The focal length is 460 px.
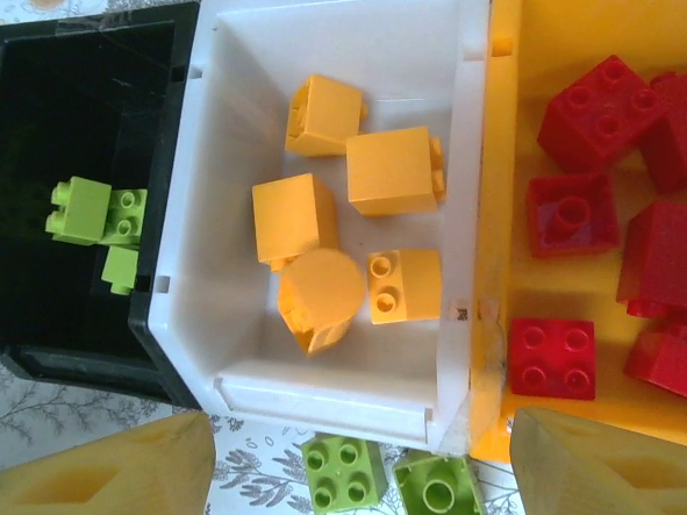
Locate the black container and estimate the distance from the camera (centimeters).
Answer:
[51, 120], 25.3 centimeters

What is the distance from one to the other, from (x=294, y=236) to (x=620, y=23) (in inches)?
6.08

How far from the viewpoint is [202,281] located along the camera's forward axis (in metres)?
0.191

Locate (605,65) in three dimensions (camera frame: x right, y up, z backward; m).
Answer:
(0.102, 0.075, -0.173)

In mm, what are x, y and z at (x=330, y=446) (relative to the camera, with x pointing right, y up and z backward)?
(-6, -87, -207)

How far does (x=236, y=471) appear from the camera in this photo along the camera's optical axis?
0.786ft

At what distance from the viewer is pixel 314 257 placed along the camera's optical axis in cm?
19.3

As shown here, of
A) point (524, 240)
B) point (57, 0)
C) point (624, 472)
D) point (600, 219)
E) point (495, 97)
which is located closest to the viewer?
point (624, 472)

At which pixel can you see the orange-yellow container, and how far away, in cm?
(505, 155), 14.5 cm

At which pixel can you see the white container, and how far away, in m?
[330, 387], 0.189 m

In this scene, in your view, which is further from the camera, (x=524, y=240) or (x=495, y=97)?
(x=524, y=240)

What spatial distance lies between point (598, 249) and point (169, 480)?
0.580ft

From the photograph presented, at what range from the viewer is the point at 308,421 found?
7.81 inches

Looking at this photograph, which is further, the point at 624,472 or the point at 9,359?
the point at 9,359

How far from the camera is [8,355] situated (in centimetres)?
23.5

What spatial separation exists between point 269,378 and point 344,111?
0.442 feet

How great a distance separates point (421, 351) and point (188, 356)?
0.347ft

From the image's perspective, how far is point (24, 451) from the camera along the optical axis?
28.3cm

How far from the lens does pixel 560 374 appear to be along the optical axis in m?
0.178

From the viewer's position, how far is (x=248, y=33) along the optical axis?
0.651ft
